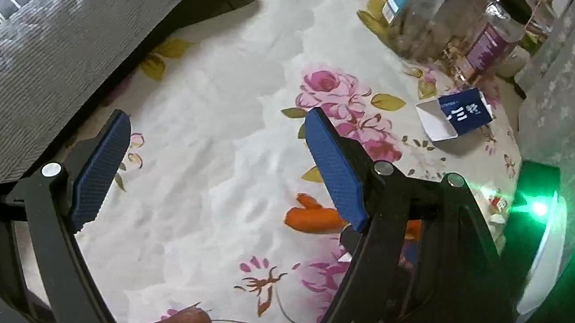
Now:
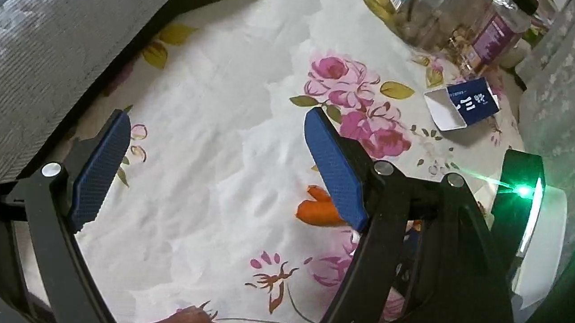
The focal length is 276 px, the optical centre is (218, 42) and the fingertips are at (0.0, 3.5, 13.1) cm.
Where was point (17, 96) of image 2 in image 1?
[21, 103]
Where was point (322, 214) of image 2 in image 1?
[310, 221]
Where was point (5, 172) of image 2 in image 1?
[7, 175]
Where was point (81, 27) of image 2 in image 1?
[83, 40]
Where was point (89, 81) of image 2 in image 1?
[89, 92]
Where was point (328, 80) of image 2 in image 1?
[320, 92]
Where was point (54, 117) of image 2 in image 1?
[56, 124]
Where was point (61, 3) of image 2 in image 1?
[64, 17]
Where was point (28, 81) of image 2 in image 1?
[32, 90]
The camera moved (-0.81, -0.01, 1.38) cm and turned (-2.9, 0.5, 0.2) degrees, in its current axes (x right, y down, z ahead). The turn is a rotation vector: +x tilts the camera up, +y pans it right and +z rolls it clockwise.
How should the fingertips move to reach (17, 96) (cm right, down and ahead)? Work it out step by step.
Same point in image 1: (21, 103)
Lens distortion: too large to triangulate
Estimated depth ~ 18.2 cm
Right of the camera ~ -16.8 cm
Down from the camera ~ 4.5 cm
Offset = (right, down, depth) - fingertips = (-16.8, 4.5, 18.2) - (0.0, 3.5, 13.1) = (-16.8, 1.0, 5.1) cm
If I closed now, would that point be between the fingertips? no
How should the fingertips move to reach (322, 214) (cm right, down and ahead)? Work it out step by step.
Same point in image 1: (310, 221)
Lens distortion: too large to triangulate
Estimated depth ~ 18.2 cm
Right of the camera ~ 8.5 cm
Down from the camera ~ 14.1 cm
Offset = (right, down, depth) - fingertips = (8.5, 14.1, 18.2) - (0.0, 3.5, 13.1) = (8.5, 10.6, 5.1) cm
If I closed now, would that point be between the fingertips? no
